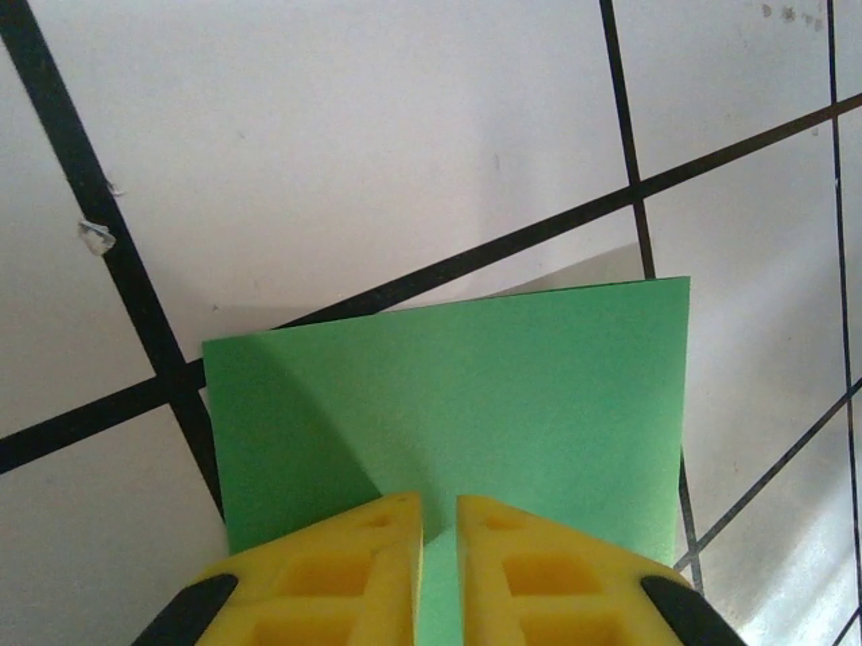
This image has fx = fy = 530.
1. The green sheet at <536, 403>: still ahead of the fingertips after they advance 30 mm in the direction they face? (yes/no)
No
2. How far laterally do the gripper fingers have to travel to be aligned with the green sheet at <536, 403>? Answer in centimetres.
right 2
